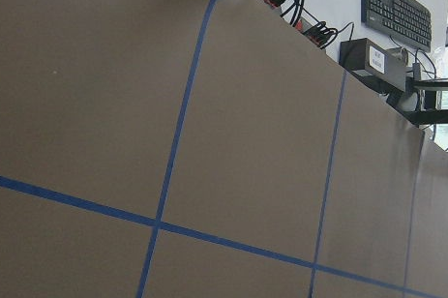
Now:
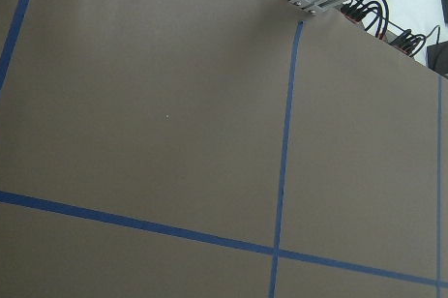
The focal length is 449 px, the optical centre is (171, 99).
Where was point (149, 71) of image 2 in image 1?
[40, 20]
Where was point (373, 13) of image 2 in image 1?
out of view
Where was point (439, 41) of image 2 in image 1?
[352, 38]
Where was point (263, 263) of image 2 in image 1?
[142, 234]
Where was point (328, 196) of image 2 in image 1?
[219, 174]
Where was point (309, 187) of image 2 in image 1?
[200, 162]
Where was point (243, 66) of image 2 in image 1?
[147, 31]
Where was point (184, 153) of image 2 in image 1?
[69, 113]
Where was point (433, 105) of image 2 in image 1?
[335, 98]
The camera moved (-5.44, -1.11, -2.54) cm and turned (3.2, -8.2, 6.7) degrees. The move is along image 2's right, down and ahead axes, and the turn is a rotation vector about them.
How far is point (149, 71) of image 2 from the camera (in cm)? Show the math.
Same point in image 1: (40, 20)
Lens distortion: small
Corrected for the turn = (40, 20) rotated by (-3.2, 8.2, -6.7) degrees = (101, 59)
Parallax in x = 101 - 149 = -48 px
Pixels from centre = 101 - 171 = -70 px
Depth = (focal length × move right - pixels from centre × move ahead) / parallax = (449 × (-5.44) - (-70) × (-2.54)) / (-48) = (-2442.56 - 177.8) / (-48) = -2620.36 / (-48) = 54.6 cm
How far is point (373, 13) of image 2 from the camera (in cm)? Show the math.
Same point in image 1: out of view, so can't triangulate
Estimated depth ≈ 89.0 cm
